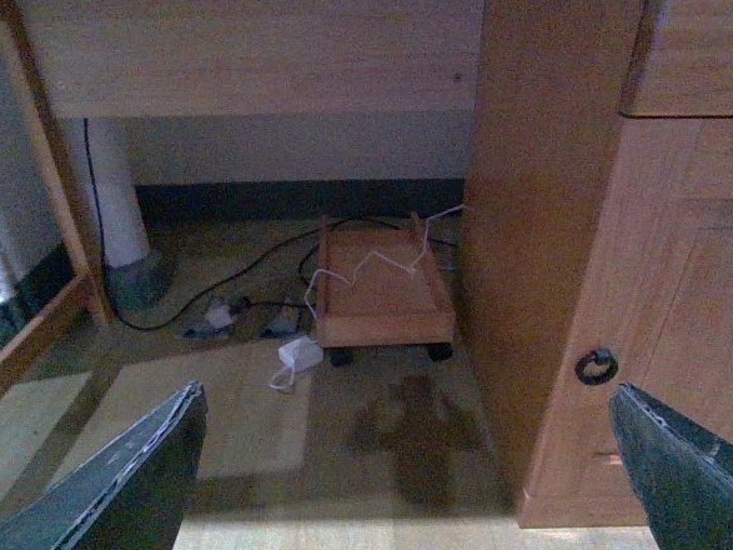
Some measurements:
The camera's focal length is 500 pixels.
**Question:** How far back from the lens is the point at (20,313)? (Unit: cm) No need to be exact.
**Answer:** Approximately 92 cm.

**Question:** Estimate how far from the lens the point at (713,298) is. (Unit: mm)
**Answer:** It's about 463 mm away.

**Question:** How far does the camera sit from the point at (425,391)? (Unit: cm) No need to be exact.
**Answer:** Around 87 cm.

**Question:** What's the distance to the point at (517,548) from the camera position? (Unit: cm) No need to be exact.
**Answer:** I'd estimate 63 cm.

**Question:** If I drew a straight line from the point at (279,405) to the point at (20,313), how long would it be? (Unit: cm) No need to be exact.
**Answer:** Just about 53 cm.

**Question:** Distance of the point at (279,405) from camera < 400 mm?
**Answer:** No

